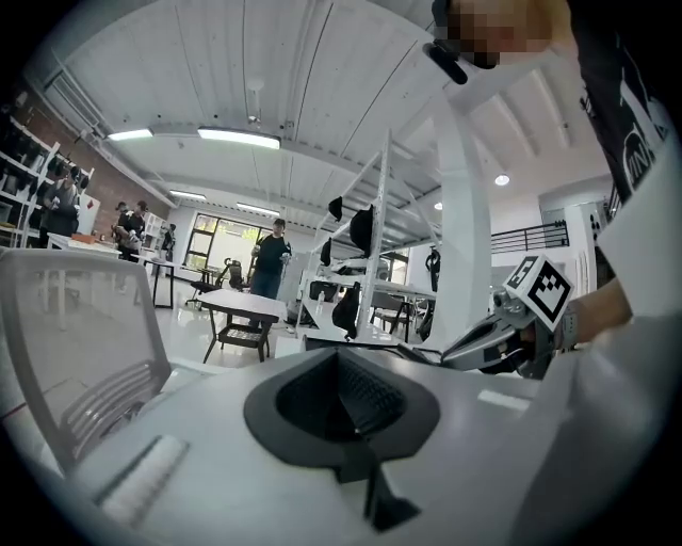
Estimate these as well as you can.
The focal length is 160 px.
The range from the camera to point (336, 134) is 6.0 feet.
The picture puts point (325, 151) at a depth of 7.1 feet.
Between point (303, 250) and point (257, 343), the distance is 13.9 feet.
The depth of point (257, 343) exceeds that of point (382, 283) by 1.5 feet.
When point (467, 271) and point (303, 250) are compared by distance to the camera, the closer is point (467, 271).
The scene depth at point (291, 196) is 12.4 feet.
